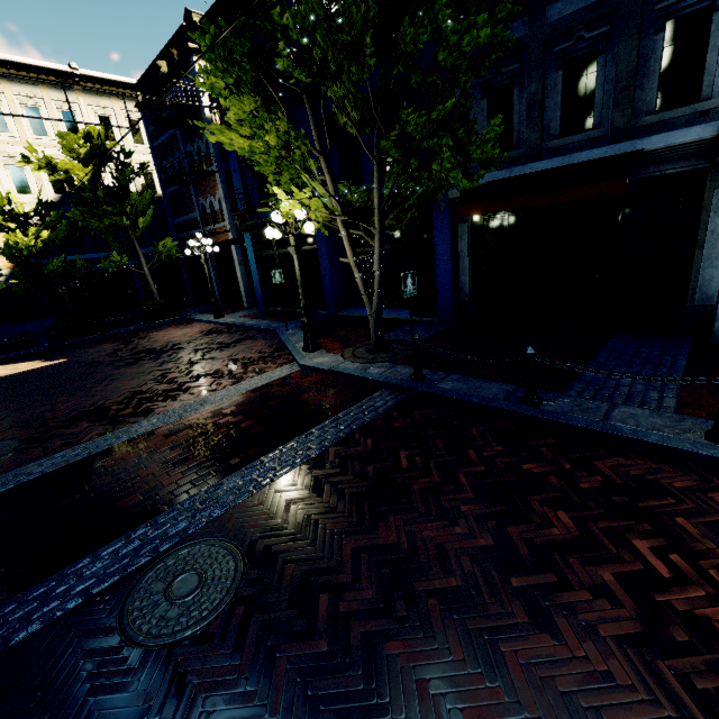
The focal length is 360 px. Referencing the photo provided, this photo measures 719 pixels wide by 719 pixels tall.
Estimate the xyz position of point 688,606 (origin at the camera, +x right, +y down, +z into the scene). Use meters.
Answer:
(2.31, 1.73, 2.53)

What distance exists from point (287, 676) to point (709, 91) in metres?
10.0

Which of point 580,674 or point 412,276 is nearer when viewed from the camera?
point 580,674

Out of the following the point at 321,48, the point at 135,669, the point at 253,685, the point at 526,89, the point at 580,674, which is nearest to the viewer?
the point at 580,674

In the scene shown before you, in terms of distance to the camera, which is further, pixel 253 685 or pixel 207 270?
pixel 207 270

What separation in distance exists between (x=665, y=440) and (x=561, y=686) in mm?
3110

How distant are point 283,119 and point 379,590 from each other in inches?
297

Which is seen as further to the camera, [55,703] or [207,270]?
[207,270]

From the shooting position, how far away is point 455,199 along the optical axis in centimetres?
921

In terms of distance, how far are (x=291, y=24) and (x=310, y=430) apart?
6.26m

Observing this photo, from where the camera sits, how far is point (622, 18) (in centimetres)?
646

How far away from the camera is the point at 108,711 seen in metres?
2.34

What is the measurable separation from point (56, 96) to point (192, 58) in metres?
10.8

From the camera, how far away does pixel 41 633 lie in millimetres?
2922

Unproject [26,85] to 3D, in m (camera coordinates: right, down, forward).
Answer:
(-17.78, -14.60, 19.19)

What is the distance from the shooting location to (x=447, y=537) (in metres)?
3.34

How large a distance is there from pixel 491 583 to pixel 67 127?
96.5 ft

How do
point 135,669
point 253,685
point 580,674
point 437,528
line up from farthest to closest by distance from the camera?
1. point 437,528
2. point 135,669
3. point 253,685
4. point 580,674

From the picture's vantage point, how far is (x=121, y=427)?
6566 millimetres

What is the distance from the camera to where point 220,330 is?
1419 centimetres

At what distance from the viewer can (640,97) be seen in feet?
22.1

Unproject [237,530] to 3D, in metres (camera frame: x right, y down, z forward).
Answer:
(-1.27, 1.79, 3.75)

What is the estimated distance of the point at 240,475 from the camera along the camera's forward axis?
4656mm
